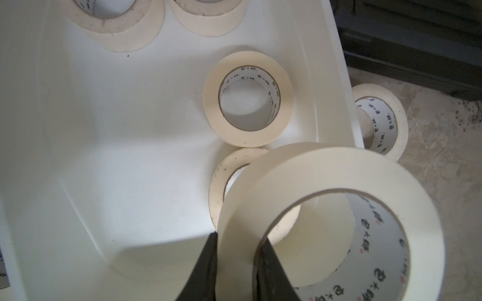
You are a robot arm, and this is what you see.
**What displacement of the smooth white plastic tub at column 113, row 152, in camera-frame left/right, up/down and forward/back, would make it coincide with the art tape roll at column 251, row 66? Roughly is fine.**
19 cm to the right, 10 cm up, 1 cm back

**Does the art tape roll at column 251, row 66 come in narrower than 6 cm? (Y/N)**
N

